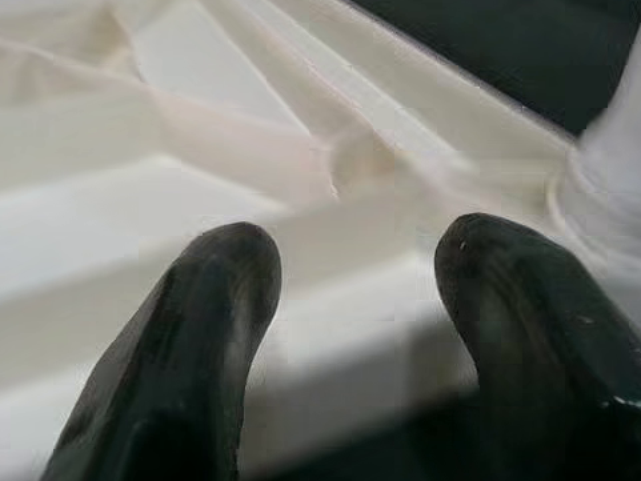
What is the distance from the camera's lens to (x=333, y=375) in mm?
127

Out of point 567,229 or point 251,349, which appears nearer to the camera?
point 251,349

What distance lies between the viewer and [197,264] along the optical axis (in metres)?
0.08

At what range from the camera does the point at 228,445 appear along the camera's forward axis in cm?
6.7

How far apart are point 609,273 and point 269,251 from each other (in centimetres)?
10.2

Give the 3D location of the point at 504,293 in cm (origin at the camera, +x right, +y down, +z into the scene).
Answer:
(2.5, 0.7, 7.6)

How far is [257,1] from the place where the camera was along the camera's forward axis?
365 mm

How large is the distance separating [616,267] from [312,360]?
86 millimetres

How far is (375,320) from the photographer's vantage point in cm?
13.1

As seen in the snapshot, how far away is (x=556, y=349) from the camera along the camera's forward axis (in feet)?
0.21

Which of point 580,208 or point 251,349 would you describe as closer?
point 251,349

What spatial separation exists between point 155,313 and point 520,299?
0.154 feet

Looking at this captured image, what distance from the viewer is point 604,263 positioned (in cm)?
14.7

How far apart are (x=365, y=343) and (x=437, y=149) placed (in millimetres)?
92

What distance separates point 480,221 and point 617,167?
0.245ft

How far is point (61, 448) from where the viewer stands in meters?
0.06

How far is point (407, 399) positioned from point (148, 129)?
160 mm

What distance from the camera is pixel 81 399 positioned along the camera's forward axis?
6.4cm

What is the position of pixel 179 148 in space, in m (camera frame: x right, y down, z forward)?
(-0.061, -0.040, 0.231)

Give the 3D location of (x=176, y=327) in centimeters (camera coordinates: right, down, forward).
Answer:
(-1.7, 1.0, 6.5)
